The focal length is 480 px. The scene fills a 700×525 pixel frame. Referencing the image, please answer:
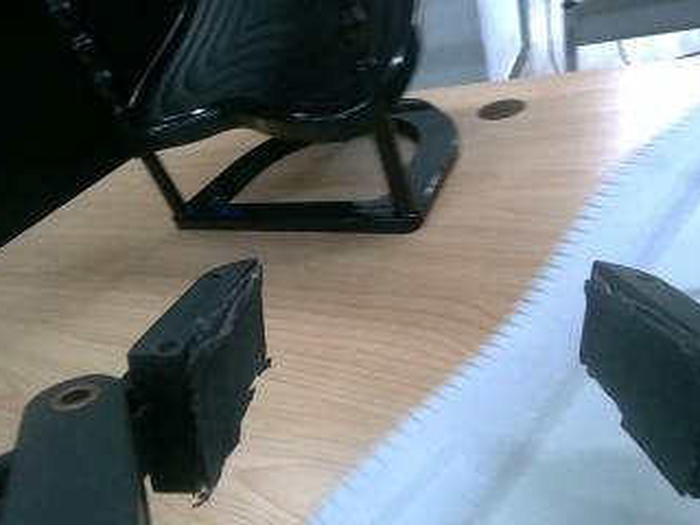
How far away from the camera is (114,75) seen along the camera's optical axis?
0.422 meters

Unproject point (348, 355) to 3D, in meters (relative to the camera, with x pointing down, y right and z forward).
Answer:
(0.055, 0.000, 0.284)

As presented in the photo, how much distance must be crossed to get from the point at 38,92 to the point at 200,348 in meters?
0.928

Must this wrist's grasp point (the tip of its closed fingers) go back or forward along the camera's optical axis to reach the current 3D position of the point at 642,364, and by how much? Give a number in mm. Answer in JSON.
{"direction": "back", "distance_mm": 36}

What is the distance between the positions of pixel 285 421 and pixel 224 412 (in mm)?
193

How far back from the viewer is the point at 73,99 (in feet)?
2.804

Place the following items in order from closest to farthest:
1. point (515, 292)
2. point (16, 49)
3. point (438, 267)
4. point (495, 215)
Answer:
1. point (515, 292)
2. point (438, 267)
3. point (495, 215)
4. point (16, 49)

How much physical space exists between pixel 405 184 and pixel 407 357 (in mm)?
135

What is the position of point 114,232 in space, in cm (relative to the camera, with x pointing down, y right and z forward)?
(-3.2, -25.5, 53.5)

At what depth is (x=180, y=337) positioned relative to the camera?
71 mm

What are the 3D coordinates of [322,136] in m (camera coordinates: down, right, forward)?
(-0.084, -0.018, 0.321)

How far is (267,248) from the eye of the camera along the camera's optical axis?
16.12 inches

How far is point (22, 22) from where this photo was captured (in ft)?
2.614

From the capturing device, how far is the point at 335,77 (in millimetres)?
329

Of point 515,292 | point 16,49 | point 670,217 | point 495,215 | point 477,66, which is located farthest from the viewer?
point 477,66

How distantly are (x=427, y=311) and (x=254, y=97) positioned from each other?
208 mm

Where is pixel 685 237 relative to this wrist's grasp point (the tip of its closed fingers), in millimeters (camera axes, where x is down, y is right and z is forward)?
(-14, 91, 33)

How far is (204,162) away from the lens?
62.0cm

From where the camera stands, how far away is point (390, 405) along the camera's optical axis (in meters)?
0.247

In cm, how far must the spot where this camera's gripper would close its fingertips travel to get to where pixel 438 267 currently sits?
21.3

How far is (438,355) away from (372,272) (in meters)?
0.094

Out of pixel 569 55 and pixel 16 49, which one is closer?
pixel 16 49

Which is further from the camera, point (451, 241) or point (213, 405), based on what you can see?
point (451, 241)

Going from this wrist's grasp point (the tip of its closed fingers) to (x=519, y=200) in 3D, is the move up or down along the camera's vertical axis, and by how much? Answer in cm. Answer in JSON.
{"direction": "up", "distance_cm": 5.3}

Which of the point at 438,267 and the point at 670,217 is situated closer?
the point at 670,217

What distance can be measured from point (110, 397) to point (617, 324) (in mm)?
82

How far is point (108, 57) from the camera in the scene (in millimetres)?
417
